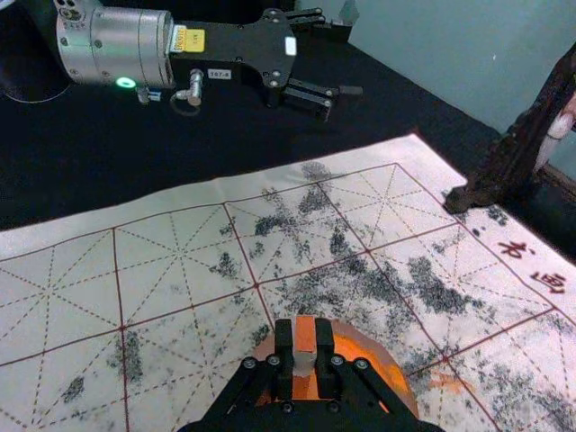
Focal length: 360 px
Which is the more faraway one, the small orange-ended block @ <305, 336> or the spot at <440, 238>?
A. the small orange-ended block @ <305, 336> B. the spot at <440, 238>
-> B
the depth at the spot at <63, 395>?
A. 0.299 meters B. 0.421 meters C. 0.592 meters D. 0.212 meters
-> D
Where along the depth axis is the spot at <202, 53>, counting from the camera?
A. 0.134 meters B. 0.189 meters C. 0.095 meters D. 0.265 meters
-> D
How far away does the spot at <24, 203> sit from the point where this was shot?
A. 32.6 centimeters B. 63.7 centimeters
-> A
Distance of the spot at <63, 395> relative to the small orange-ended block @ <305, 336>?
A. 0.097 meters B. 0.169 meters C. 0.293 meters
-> B
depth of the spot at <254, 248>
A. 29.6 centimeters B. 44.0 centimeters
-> A
